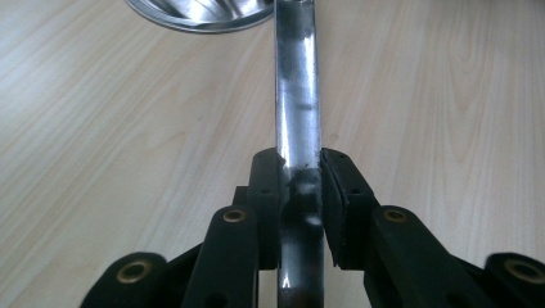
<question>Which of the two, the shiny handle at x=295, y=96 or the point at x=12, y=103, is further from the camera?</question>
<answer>the point at x=12, y=103</answer>
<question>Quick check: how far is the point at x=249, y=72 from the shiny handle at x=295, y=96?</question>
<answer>4.1 inches</answer>
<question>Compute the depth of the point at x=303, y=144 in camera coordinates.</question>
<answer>3.8 inches</answer>
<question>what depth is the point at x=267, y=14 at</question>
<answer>8.7 inches</answer>
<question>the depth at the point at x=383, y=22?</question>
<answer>9.2 inches</answer>
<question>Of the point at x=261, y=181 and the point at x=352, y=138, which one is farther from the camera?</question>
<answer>the point at x=352, y=138</answer>
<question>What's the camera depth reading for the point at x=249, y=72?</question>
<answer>7.7 inches</answer>
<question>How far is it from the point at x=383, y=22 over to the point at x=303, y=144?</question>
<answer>7.7 inches</answer>
